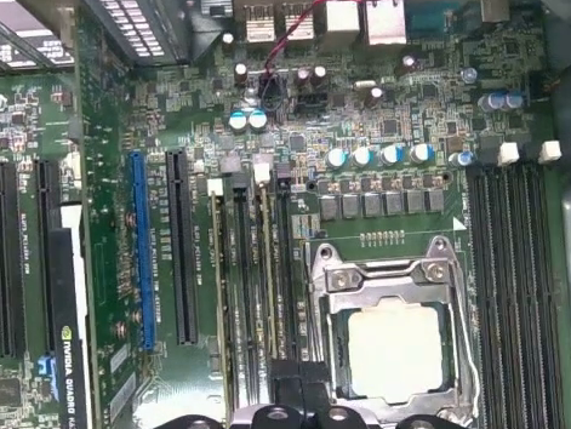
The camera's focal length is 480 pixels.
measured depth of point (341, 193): 0.232 m
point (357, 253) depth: 0.233 m
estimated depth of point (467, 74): 0.236 m
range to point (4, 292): 0.214 m
